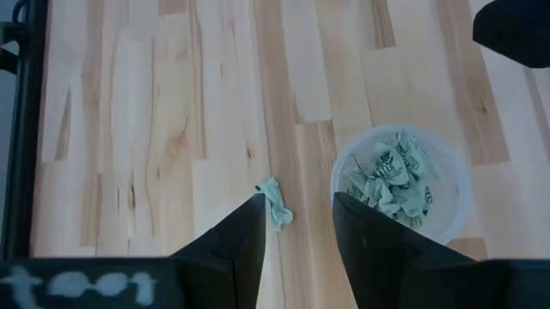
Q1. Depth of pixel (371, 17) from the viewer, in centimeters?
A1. Depth: 34.2 cm.

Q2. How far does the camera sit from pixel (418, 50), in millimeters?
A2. I'd estimate 325 mm.

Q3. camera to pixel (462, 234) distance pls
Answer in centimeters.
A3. About 28.3 cm from the camera.

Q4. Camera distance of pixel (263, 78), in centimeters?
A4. 35.0 cm from the camera.

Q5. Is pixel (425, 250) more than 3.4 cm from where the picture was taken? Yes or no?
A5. Yes

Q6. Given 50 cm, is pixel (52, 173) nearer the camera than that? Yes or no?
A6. Yes

